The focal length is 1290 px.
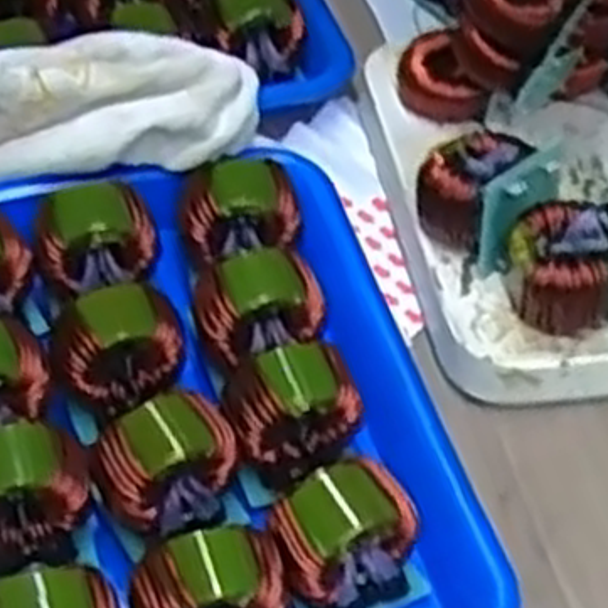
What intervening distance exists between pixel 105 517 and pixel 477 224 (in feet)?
0.604

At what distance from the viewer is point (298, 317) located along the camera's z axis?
48.3cm

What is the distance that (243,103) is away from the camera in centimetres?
55.0

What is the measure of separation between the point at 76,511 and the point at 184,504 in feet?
0.133

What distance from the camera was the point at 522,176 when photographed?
50.0 cm

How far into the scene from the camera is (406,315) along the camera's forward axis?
546 mm

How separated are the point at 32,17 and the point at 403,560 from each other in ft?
1.004

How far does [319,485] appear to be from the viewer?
0.423 meters

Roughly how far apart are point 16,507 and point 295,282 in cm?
13.4

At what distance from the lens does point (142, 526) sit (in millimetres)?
435

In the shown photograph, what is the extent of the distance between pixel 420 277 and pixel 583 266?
2.89 inches

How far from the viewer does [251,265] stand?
0.489 m

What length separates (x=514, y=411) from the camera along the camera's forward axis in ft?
1.690

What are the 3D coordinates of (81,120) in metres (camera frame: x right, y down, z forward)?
(-0.091, -0.076, 0.525)

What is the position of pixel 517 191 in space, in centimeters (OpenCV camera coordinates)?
(8.1, -4.3, 50.2)

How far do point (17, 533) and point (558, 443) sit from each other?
212 millimetres

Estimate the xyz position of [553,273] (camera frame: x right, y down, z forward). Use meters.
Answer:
(0.091, -0.011, 0.486)

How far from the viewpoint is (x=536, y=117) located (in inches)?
23.46
